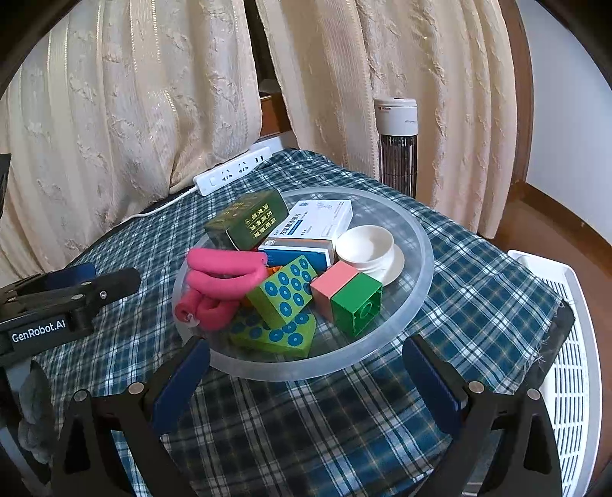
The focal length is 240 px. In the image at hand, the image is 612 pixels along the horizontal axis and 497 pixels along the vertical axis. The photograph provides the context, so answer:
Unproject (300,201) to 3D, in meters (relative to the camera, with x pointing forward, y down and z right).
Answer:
(0.262, -0.077, -0.009)

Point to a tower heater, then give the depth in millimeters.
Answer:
[398,145], 522 millimeters

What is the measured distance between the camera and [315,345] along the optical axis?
0.160 metres

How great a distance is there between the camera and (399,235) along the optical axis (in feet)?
0.743

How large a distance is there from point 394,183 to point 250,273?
1.894 feet

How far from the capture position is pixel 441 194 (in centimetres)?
77.6

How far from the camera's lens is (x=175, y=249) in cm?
30.4

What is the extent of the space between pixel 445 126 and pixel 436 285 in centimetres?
70.8

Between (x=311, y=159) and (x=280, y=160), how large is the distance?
7.2cm

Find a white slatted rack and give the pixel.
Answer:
(570,344)

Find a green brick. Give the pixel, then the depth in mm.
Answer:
(358, 308), 141 mm

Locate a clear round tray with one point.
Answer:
(415,279)

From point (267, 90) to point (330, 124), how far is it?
19.2 cm

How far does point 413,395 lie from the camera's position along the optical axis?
11.8 cm

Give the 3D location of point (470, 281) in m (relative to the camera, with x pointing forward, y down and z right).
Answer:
(0.167, 0.011, 0.139)

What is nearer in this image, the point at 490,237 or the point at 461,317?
the point at 461,317

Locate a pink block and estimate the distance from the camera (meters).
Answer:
(333,283), 0.157 meters

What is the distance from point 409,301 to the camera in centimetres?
13.1

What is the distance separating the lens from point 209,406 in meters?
0.135

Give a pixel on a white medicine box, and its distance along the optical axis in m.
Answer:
(319, 218), 0.226 m

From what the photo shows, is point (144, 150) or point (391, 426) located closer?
point (391, 426)

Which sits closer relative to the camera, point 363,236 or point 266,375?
point 266,375

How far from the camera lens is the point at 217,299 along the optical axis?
0.544 ft
